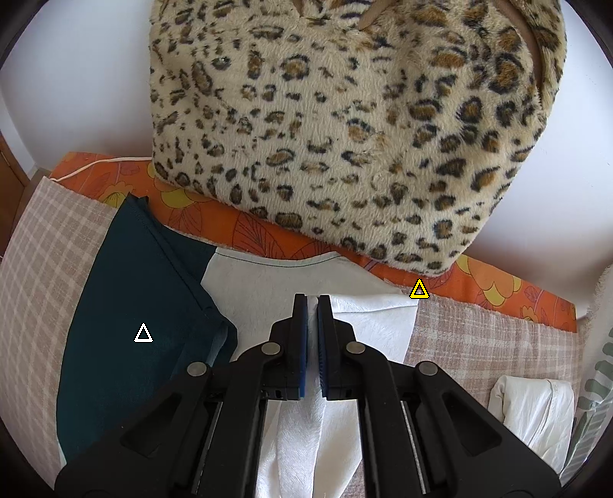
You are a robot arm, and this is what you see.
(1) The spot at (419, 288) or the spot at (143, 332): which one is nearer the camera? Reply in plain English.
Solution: The nearer one is the spot at (143, 332).
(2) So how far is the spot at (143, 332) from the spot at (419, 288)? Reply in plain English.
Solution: Around 268 millimeters, point to point.
